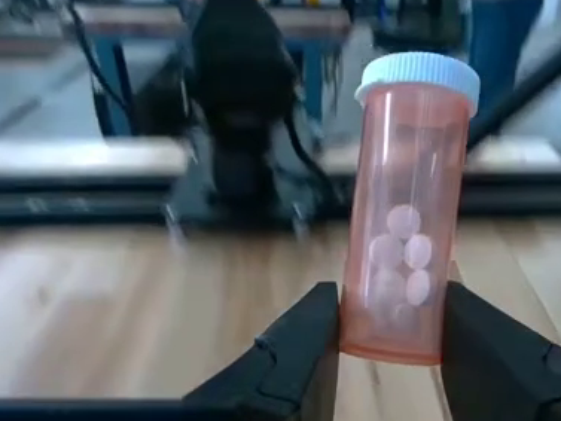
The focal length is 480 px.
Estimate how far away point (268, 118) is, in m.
0.401
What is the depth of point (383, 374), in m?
0.297
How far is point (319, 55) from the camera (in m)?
1.345
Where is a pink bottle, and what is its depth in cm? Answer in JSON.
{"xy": [418, 90], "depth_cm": 10.7}
